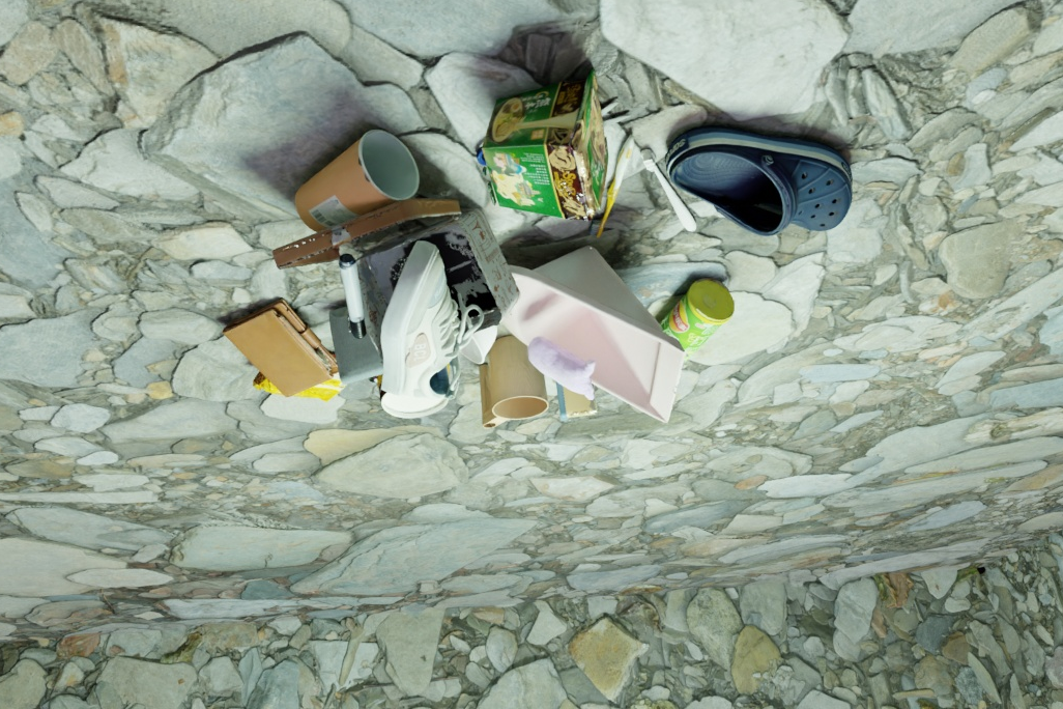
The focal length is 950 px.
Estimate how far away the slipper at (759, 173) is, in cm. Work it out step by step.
Edges: (666, 165), (852, 196)
True size parallel to the image plane ≈ 21.4 cm
Size in the image = √((852 - 666)² + (196 - 165)²) = 189 px
Depth = focal length × true size / size in the image = 950 × 21.4 / 189 = 107.6 cm
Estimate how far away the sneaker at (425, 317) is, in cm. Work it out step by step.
Edges: (443, 260), (383, 407)
True size parallel to the image plane ≈ 17.0 cm
Size in the image = √((443 - 383)² + (407 - 260)²) = 159 px
Depth = focal length × true size / size in the image = 950 × 17.0 / 159 = 101.6 cm
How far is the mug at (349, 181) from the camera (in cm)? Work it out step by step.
Edges: (294, 200), (413, 156)
True size parallel to the image plane ≈ 13.3 cm
Size in the image = √((413 - 294)² + (200 - 156)²) = 127 px
Depth = focal length × true size / size in the image = 950 × 13.3 / 127 = 99.5 cm
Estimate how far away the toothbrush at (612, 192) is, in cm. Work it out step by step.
Edges: (632, 136), (595, 235)
True size parallel to the image plane ≈ 12.3 cm
Size in the image = √((632 - 595)² + (235 - 136)²) = 106 px
Depth = focal length × true size / size in the image = 950 × 12.3 / 106 = 110.2 cm
